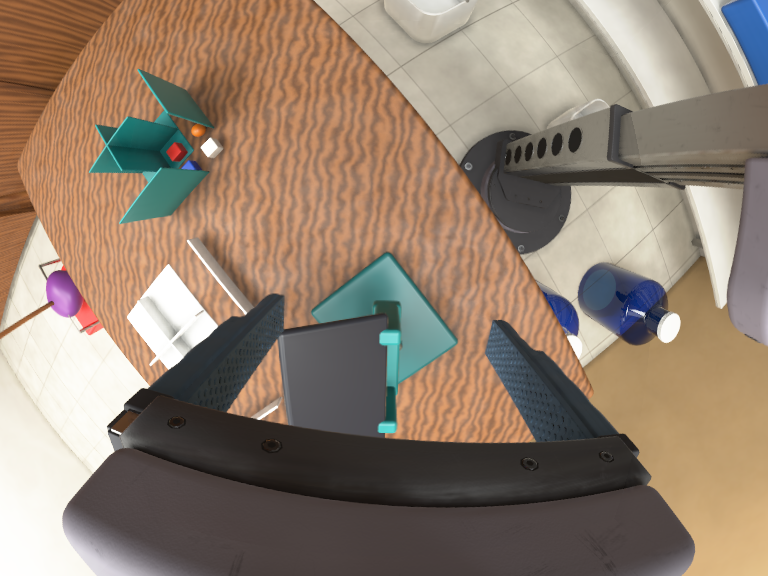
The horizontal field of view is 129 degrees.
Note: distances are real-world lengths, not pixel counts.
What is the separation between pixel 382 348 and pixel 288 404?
10.7cm

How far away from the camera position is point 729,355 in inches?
31.84

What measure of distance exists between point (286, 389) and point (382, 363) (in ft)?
0.33

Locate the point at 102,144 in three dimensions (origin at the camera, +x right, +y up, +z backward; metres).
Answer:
(-0.507, 0.259, -0.428)

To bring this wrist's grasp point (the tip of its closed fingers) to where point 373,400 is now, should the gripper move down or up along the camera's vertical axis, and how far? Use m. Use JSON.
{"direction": "down", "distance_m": 0.095}

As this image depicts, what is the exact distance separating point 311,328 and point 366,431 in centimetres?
14.3

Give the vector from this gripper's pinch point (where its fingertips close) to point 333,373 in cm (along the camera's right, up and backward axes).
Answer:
(-5.0, -5.7, -10.6)

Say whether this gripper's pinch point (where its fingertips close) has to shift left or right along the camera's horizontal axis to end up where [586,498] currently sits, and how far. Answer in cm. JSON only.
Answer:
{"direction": "right", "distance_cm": 4.2}

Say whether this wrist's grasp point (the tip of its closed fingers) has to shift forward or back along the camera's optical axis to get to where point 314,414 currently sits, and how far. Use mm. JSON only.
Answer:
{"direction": "forward", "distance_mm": 106}

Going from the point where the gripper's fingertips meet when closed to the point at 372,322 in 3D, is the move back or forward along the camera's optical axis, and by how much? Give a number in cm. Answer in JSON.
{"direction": "forward", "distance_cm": 11.4}

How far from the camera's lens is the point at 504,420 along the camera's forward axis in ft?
1.85

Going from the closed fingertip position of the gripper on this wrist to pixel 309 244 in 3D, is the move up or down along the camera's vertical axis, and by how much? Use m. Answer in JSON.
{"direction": "up", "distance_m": 0.086}

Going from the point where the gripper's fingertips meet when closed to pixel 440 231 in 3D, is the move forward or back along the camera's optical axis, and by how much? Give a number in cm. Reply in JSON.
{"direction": "forward", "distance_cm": 26.8}

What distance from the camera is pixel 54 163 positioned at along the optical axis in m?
0.43

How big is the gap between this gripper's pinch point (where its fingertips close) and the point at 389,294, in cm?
27.8

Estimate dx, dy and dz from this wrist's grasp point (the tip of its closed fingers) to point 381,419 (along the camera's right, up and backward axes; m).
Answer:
(-0.005, -0.122, -0.151)

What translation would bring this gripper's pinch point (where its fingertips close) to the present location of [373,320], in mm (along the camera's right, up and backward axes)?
(-12, -7, -114)

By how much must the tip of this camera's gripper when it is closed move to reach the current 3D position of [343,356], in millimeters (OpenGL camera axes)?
(-40, -41, -107)

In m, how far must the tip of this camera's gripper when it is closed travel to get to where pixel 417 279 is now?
0.29

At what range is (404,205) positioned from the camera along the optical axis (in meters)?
0.47
